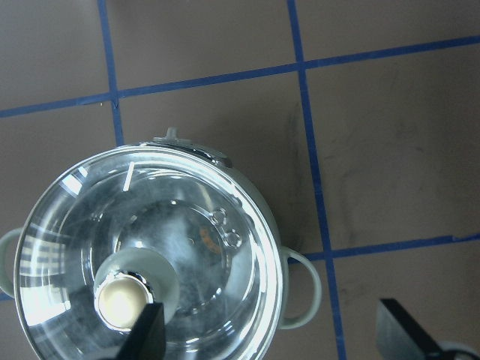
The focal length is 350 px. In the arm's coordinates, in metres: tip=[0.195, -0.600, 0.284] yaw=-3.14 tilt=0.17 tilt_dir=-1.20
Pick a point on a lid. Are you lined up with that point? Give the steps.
Lid: at (160, 200)
Going straight down, the gripper lands at: (266, 255)
Error right in the image ≈ -0.115 m
Error up in the image ≈ 0.051 m
Image right, in the arm's axes = (cos(yaw), sin(yaw)) = (cos(-3.14), sin(-3.14)) = (-1.000, -0.002)
Image up, in the arm's axes = (-sin(yaw), cos(yaw)) = (0.002, -1.000)
Move = error right × image right + error up × image up = -0.115 × (-1.000, -0.002) + 0.051 × (0.002, -1.000) = (0.115, -0.051) m
Target = tip + move = (0.195, -0.600) + (0.115, -0.051) = (0.310, -0.651) m
Distance to move = √(0.115² + (-0.051)²) = 0.126 m
Lined up (within 0.02 m)? 0.126 ≥ 0.02, so no
